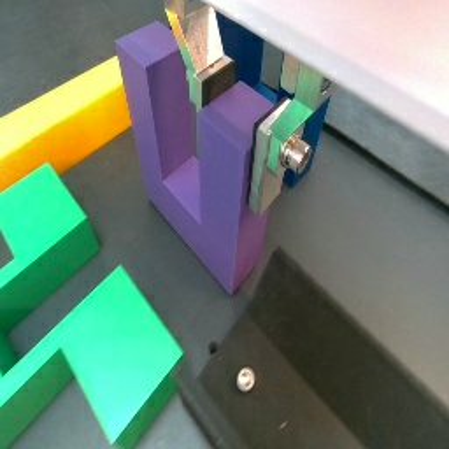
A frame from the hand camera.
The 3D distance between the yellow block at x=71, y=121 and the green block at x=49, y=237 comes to 9.2 centimeters.
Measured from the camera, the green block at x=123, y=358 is 14.5 centimeters away.
